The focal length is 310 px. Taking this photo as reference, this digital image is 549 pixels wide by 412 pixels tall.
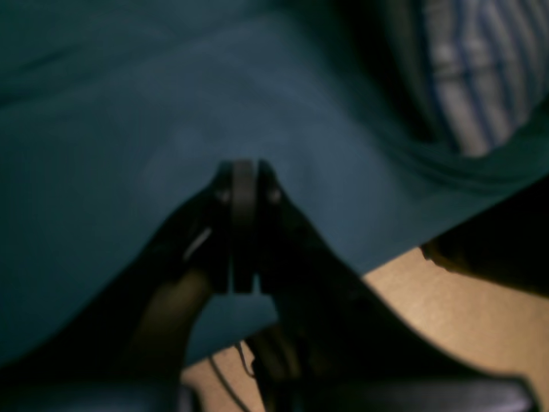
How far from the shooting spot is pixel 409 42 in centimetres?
17.7

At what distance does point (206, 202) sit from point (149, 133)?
0.09 meters

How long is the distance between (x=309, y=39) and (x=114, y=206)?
5.57 inches

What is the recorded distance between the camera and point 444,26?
171 millimetres

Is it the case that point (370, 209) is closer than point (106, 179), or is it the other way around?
point (106, 179)

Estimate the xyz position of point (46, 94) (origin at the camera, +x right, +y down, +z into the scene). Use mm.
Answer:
(-112, -55, 142)

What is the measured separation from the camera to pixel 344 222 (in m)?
0.19

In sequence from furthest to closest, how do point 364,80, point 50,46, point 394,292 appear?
point 394,292
point 364,80
point 50,46

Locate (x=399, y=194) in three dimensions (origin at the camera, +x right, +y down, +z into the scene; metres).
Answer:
(0.076, -0.007, 0.201)

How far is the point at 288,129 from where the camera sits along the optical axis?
7.02 inches

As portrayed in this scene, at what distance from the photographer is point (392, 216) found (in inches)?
7.88

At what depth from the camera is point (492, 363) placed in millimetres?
1268

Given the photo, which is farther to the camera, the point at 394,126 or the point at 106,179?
the point at 394,126

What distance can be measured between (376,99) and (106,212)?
16.7 cm

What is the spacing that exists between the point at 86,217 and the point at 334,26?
173 mm

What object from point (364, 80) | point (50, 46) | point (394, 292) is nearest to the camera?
point (50, 46)

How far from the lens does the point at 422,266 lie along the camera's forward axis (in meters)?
1.14

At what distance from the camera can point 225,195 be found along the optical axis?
0.305 feet

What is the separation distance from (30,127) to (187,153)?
7.7 cm

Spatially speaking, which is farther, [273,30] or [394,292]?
[394,292]

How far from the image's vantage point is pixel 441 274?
1.16 meters

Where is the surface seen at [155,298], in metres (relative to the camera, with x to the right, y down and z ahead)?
(-0.025, 0.019, 0.062)

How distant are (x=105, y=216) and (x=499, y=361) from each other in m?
1.59
